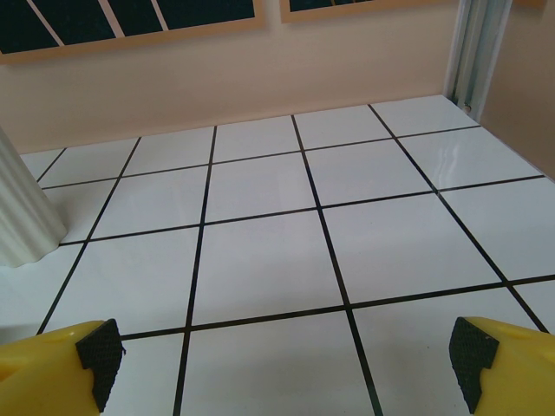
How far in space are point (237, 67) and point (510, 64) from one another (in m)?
0.326

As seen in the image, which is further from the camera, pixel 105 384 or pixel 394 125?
pixel 394 125

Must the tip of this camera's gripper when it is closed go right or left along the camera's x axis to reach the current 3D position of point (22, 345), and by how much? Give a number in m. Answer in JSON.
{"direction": "left", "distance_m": 0.059}

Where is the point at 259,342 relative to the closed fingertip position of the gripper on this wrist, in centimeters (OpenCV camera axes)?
(-1.2, 4.2, 10.6)

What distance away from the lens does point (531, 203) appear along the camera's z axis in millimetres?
264

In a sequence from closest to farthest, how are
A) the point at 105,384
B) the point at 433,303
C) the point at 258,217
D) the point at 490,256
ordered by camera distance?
the point at 105,384 → the point at 433,303 → the point at 490,256 → the point at 258,217

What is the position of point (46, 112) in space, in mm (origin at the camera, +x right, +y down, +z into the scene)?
(-306, -132, 449)

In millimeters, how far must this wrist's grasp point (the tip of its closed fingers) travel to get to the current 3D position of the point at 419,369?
119

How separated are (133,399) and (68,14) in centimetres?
42.2

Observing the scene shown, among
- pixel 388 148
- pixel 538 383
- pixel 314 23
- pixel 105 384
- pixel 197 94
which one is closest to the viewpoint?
pixel 538 383

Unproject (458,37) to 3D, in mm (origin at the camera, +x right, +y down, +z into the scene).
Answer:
(232, -223, 435)

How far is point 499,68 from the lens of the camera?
413 millimetres

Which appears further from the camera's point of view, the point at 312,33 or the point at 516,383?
the point at 312,33

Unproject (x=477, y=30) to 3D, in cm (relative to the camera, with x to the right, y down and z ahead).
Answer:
(24.5, -22.2, 41.6)

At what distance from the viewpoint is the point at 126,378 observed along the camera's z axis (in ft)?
0.625

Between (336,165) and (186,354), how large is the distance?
8.63 inches

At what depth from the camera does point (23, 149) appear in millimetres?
472

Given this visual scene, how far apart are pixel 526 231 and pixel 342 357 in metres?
0.165

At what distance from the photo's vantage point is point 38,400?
0.211ft

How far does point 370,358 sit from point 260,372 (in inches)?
2.36

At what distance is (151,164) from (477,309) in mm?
337

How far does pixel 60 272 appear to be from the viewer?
264mm

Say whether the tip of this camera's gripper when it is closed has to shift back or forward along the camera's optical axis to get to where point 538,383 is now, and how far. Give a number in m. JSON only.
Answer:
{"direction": "back", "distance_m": 0.030}

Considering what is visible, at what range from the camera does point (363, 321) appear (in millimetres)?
202

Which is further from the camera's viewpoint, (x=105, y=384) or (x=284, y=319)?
(x=284, y=319)

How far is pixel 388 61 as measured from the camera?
0.449 metres

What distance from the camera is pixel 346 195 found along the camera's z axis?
11.75 inches
